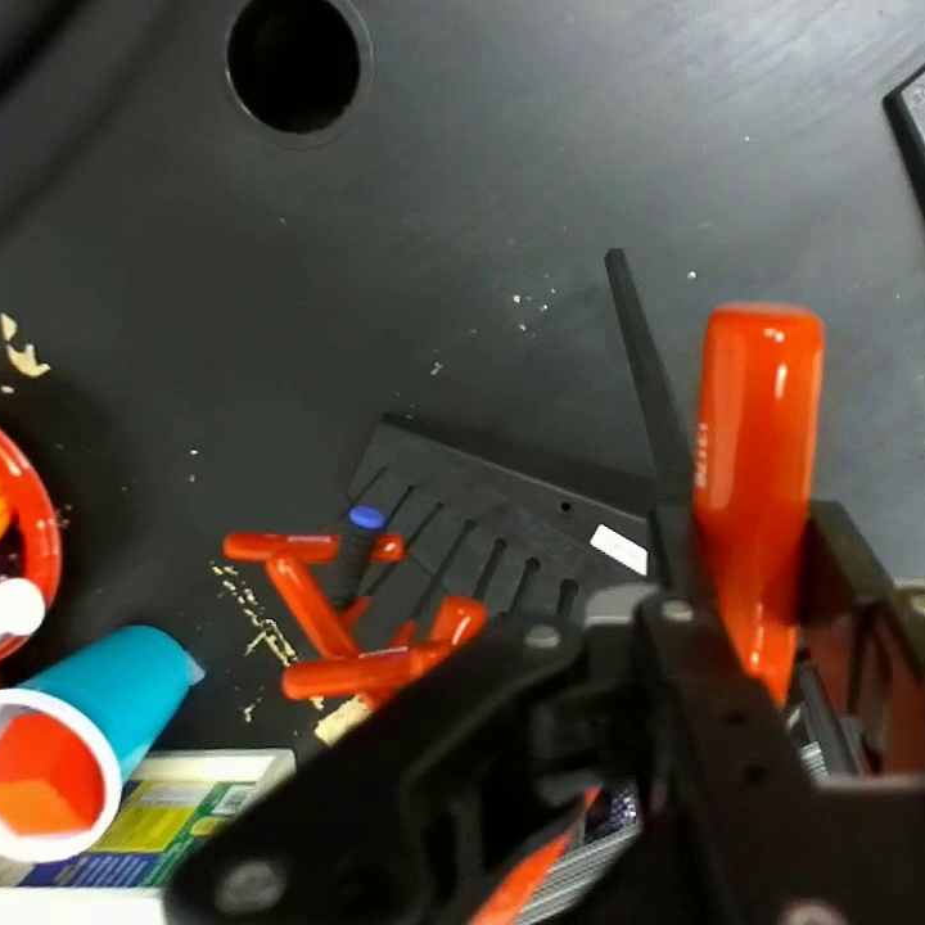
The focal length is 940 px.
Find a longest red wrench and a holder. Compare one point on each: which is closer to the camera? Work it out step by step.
Longest red wrench: at (761, 411), depth ≈ 15.8 cm
Holder: at (513, 508), depth ≈ 54.1 cm
Compare the depths: 15.8 < 54.1
Closer to the camera: longest red wrench
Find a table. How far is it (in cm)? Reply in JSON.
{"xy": [461, 231], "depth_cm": 52.2}
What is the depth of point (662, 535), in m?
0.154
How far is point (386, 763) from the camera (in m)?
0.097
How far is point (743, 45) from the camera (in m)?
0.486
